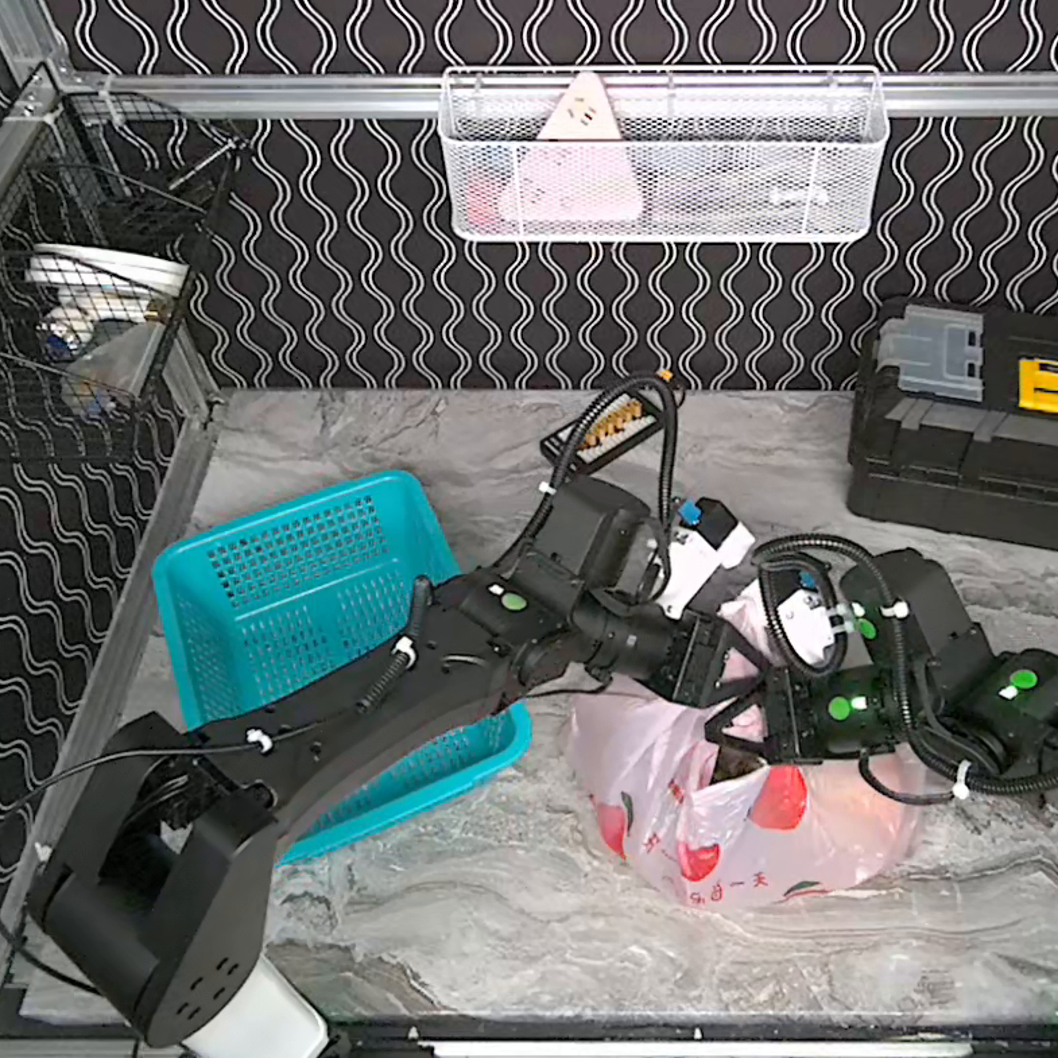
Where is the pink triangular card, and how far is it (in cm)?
(547, 182), 88.9 cm
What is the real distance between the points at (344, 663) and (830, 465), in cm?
73.5
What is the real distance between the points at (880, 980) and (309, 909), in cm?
48.0
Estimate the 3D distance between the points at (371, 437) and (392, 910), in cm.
55.2
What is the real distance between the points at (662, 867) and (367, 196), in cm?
73.6
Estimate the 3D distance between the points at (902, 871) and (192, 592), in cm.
70.3
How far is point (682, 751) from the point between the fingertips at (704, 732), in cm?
3.4
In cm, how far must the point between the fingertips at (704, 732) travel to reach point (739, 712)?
3.9
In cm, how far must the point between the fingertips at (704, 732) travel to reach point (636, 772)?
7.3
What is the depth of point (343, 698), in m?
0.521
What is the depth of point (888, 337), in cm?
104.5
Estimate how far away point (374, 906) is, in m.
0.856
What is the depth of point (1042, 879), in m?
0.869
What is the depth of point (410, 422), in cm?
120.4
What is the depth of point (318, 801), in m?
0.498
